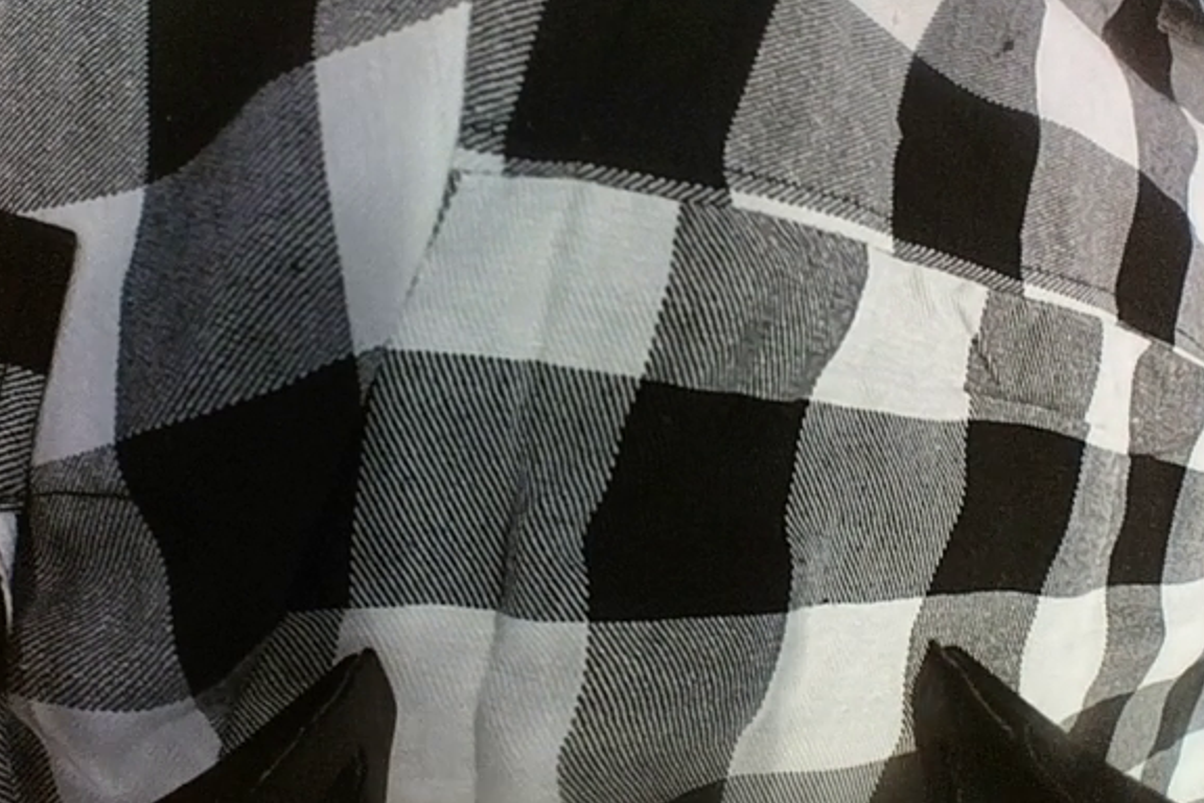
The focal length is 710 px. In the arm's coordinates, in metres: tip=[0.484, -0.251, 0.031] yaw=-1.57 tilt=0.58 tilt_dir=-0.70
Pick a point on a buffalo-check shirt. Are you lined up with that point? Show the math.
Buffalo-check shirt: at (636, 274)
Spot straight below the gripper: (608, 648)
Error right in the picture ≈ 0.005 m
Error up in the picture ≈ 0.062 m
Picture right, in the arm's axes = (cos(yaw), sin(yaw)) = (cos(-1.57), sin(-1.57)) = (0.001, -1.000)
Picture up, in the arm's axes = (-sin(yaw), cos(yaw)) = (1.000, 0.001)
Move = error right * picture right + error up * picture up = 0.005 * (0.001, -1.000) + 0.062 * (1.000, 0.001) = (0.062, -0.005) m
Target = tip + move = (0.484, -0.251) + (0.062, -0.005) = (0.546, -0.256) m
Distance to move = sqrt(0.062^2 + (-0.005)^2) = 0.062 m
Lined up (within 0.02 m)? 0.062 >= 0.02, so no
